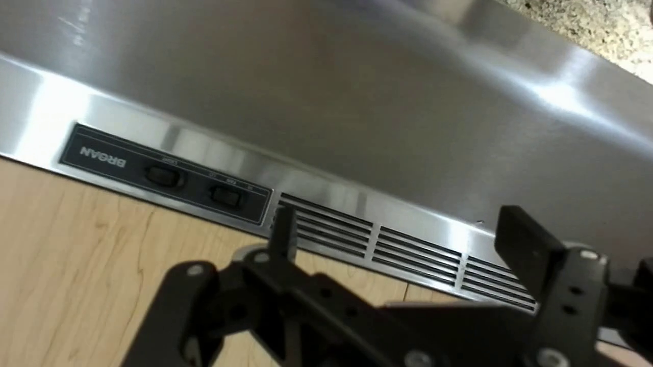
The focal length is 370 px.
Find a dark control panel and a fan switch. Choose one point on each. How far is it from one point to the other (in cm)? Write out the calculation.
Dark control panel: pixel (198, 186), depth ≈ 28.4 cm
Fan switch: pixel (225, 196), depth ≈ 28.5 cm
Offset across the image ≈ 2.2 cm
Depth offset = 28.5 - 28.4 = 0.1 cm
Distance = √(offset across the image² + depth offset²) = √(2.2² + 0.1²) = 2.2 cm
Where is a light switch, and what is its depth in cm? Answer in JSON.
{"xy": [162, 177], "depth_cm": 27.6}
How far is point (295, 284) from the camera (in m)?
0.095
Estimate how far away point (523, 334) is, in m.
0.084
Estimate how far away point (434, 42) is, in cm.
18.3
